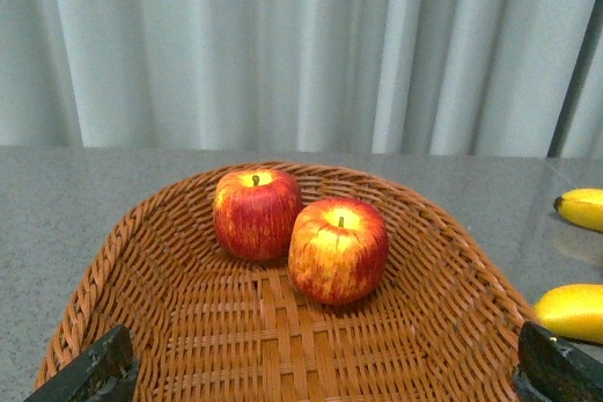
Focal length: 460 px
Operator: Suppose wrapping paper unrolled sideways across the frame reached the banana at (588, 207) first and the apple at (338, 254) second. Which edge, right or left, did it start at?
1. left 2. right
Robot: 2
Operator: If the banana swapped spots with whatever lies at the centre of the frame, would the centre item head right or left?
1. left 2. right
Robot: 2
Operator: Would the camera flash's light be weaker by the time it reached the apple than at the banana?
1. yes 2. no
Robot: 2
